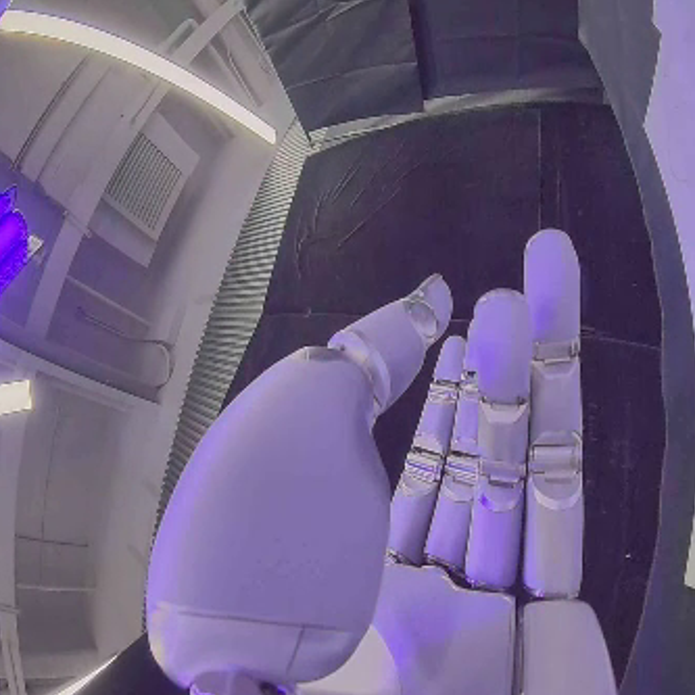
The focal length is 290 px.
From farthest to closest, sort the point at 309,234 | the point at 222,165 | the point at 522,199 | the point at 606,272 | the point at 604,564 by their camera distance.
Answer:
the point at 222,165
the point at 309,234
the point at 522,199
the point at 606,272
the point at 604,564

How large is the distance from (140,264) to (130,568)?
1741 millimetres

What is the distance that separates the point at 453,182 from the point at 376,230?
31.5cm

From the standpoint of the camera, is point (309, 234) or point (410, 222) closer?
point (410, 222)

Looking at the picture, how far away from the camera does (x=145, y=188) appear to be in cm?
173.2

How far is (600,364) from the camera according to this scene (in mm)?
552

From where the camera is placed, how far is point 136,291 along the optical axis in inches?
71.59

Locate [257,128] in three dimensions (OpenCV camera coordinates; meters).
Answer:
(-0.656, -1.290, 1.837)

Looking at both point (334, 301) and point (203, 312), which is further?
point (203, 312)

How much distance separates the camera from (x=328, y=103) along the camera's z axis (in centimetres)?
120.1

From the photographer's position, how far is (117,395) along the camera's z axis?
1519 millimetres

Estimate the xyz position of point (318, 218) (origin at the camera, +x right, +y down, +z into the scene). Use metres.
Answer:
(-0.135, -0.476, 1.269)

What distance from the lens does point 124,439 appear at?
5.098ft

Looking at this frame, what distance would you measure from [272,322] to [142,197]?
1.513 m

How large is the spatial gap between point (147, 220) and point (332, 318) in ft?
5.775

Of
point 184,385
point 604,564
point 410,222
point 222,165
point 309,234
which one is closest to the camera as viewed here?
point 604,564

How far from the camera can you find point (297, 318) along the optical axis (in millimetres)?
1169

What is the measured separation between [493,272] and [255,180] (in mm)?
1660

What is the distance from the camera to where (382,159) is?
114.3 centimetres

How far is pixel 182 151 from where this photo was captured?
1914 millimetres

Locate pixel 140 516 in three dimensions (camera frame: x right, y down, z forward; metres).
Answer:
(-1.390, 0.834, 1.457)

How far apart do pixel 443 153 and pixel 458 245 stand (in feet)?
1.190
